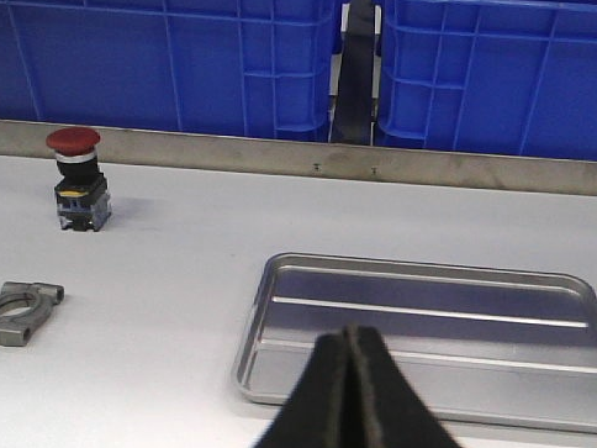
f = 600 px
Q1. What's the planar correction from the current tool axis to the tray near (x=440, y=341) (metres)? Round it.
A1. right by 0.06 metres, then down by 0.14 metres

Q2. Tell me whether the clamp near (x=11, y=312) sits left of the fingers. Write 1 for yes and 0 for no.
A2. 1

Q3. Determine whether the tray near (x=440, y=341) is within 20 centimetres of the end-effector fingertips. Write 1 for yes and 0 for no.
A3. 0

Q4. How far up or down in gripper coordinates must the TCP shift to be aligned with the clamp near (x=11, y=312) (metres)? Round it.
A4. down by 0.12 metres

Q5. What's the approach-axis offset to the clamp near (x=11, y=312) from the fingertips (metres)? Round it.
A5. 0.24 metres

